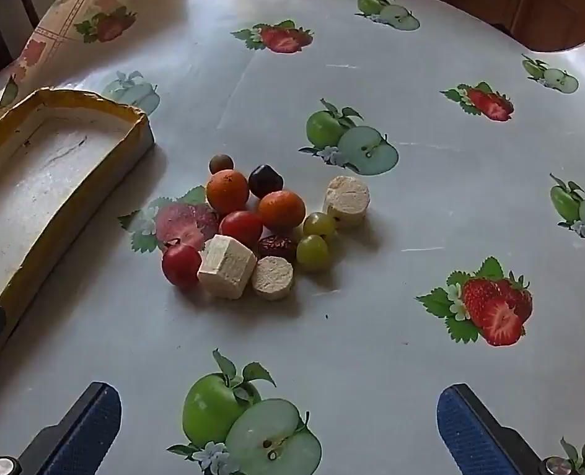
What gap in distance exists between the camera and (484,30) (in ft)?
1.543

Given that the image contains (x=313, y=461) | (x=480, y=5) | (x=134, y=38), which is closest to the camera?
(x=313, y=461)

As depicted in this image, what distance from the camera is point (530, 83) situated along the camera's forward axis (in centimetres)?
42.6

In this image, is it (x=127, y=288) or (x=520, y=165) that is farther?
(x=520, y=165)

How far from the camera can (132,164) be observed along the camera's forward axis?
0.342m

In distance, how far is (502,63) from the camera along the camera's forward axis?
444 millimetres

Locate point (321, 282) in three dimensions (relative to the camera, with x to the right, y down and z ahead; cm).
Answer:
(2.1, 3.3, 27.8)

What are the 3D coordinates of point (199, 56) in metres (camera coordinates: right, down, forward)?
(-0.107, -0.218, 0.408)

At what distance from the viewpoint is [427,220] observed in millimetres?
310

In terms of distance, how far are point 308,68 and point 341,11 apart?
14.6 cm

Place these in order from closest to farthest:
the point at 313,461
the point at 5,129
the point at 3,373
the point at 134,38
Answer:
the point at 313,461
the point at 3,373
the point at 5,129
the point at 134,38

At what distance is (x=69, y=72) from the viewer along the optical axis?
429mm

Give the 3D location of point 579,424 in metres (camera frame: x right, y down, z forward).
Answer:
(0.215, 0.129, 0.196)

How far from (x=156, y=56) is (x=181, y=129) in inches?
5.38

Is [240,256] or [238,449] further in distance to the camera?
[240,256]

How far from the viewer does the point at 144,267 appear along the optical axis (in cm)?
28.7

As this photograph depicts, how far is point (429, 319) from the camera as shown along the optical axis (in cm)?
25.6

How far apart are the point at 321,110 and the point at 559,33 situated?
221.8cm

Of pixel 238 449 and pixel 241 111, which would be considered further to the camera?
pixel 241 111

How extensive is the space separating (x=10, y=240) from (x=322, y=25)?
44.0cm

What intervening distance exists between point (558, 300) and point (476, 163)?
0.155 m

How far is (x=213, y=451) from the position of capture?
0.203 meters

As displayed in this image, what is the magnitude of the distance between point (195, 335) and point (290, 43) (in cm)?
35.0
